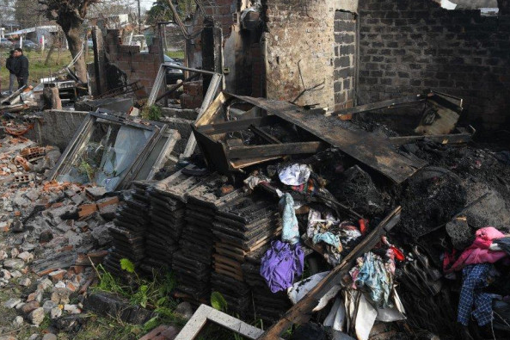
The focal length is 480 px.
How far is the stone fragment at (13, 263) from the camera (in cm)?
498.0
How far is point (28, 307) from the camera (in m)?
4.28
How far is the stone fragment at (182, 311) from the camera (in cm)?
415.2
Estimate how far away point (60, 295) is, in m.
4.43
